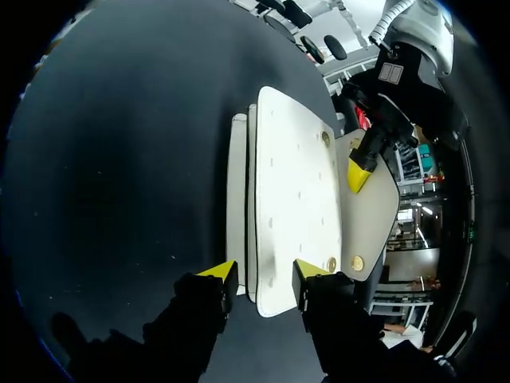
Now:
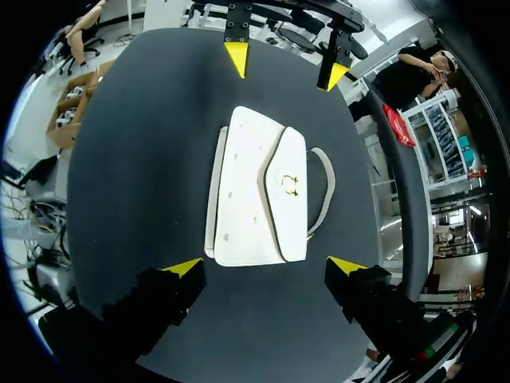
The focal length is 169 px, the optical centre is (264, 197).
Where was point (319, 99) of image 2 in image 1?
[314, 94]
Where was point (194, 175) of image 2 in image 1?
[195, 177]
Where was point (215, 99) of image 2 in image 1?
[220, 69]
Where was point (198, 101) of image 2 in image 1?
[199, 66]
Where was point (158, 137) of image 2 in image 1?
[137, 109]
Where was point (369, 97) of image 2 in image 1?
[342, 97]
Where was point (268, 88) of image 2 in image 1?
[274, 72]
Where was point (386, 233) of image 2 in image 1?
hidden
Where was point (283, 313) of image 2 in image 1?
[292, 327]
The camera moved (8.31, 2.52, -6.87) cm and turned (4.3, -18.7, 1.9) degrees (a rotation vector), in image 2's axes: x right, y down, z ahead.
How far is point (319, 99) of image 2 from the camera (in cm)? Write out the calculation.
In image 1: (314, 94)
Lens distortion: too large to triangulate
Depth by eye ≈ 40.0 cm
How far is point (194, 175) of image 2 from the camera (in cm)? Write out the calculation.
In image 1: (195, 177)
Lens distortion: small
Without the rotation = (195, 177) rotated by (-4.3, 18.7, -1.9) degrees = (253, 192)
Shift in x = 253 - 194 = 59 px
Pixels from centre = 253 - 264 = -11 px
Depth = (focal length × move right - pixels from centre × move ahead) / shift = (169 × 8.31 - (-11) × (-6.87)) / 59 = (1404.39 - 75.57) / 59 = 1328.82 / 59 = 22.5 cm
